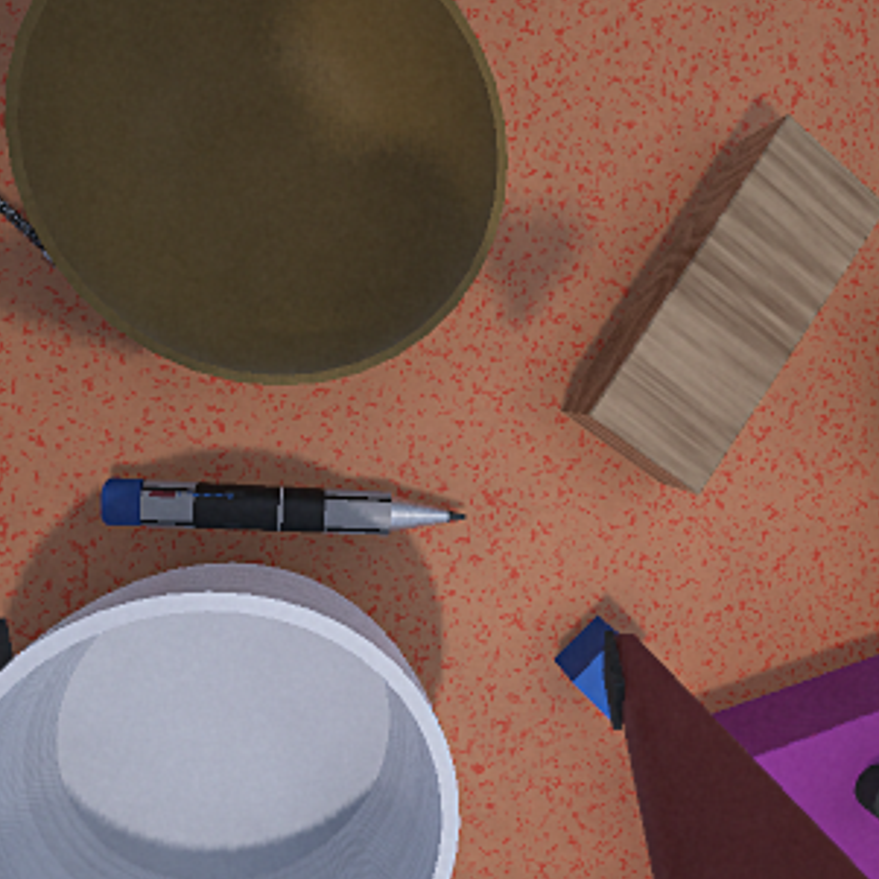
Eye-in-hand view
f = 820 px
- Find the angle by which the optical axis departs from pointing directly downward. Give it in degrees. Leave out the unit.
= 9
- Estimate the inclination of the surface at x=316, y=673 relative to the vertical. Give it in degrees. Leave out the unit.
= 90
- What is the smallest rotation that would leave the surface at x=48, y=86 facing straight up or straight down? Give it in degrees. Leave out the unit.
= 71
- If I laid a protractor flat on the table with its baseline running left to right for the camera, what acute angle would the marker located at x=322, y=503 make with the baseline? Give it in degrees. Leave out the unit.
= 4
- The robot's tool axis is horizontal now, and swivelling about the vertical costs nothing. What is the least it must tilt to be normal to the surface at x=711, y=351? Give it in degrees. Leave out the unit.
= 90
